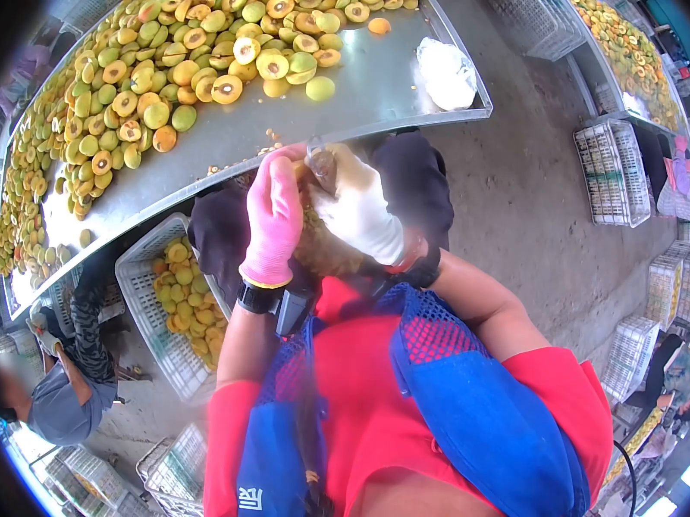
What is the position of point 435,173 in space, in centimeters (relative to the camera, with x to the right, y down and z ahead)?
(15.4, -14.7, 42.2)

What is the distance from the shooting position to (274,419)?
0.194 meters

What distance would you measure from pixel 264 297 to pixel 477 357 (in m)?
0.236

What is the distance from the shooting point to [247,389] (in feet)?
0.812

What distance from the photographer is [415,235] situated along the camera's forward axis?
300mm

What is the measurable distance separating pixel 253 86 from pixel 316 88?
0.485 feet

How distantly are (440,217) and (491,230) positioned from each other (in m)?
0.650

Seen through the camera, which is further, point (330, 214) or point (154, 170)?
point (154, 170)

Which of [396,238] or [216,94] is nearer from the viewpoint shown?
[396,238]

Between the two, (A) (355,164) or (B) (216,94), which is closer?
(A) (355,164)

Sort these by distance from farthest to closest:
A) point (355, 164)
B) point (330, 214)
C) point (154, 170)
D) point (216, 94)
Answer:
point (154, 170) → point (216, 94) → point (330, 214) → point (355, 164)

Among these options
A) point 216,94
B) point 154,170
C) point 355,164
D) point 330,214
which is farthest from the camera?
point 154,170

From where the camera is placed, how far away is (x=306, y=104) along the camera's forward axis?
48.1 cm

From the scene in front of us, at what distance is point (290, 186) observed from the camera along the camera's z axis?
245 mm

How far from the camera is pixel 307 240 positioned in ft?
2.566

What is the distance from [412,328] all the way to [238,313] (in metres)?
0.216

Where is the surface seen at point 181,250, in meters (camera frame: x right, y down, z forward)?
(-0.553, -0.028, 0.770)

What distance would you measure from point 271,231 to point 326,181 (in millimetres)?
76

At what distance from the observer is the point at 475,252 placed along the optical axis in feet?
2.973

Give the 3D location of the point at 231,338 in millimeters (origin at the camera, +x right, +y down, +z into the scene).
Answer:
(-152, 105, 318)

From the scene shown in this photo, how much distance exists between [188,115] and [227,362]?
20.43 inches

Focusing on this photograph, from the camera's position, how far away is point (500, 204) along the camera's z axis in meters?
0.926

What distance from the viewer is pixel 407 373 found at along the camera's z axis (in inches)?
7.79
